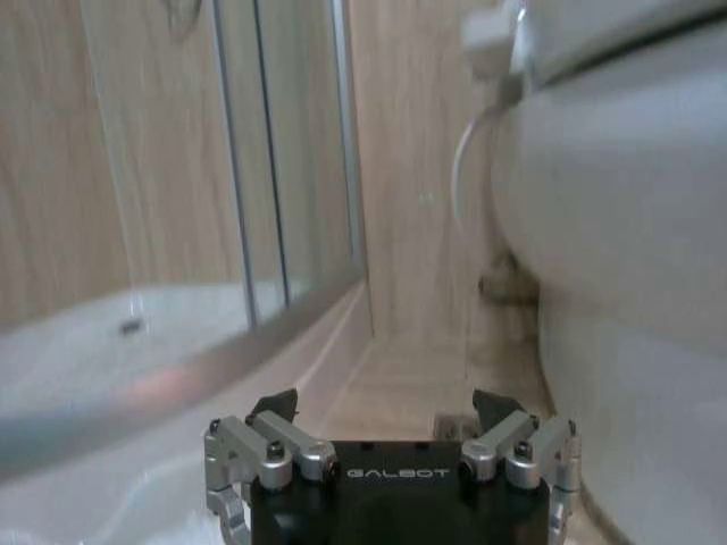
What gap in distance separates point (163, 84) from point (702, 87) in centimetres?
125.8

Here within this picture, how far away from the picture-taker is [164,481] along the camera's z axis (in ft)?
1.675

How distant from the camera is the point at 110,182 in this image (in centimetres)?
122.2

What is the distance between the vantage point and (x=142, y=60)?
1122 mm

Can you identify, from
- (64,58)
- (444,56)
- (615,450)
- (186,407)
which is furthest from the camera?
(64,58)

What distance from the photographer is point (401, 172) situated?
98.4 centimetres

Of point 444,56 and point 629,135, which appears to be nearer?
point 629,135

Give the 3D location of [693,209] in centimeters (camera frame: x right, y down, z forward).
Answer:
(24.5, -3.8, 27.6)

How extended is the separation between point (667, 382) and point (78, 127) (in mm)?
1517

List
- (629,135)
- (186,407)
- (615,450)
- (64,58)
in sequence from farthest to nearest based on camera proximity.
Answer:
(64,58), (186,407), (615,450), (629,135)

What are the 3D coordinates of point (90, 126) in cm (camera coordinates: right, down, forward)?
(-89.9, -36.5, 119.6)

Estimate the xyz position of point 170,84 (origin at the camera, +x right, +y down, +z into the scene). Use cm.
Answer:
(-59.1, -43.4, 111.1)

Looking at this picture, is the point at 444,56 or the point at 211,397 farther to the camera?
the point at 444,56

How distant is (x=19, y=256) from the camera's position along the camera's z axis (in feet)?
3.368

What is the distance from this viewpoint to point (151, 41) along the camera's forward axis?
3.624 feet

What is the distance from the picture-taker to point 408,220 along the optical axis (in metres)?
0.998

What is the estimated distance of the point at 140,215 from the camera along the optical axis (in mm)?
1215

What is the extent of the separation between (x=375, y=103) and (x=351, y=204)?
208mm

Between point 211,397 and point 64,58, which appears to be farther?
point 64,58

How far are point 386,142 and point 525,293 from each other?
45.5 centimetres

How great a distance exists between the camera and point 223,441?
154 millimetres

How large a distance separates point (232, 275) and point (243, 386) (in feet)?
2.053

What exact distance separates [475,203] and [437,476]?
0.853 meters
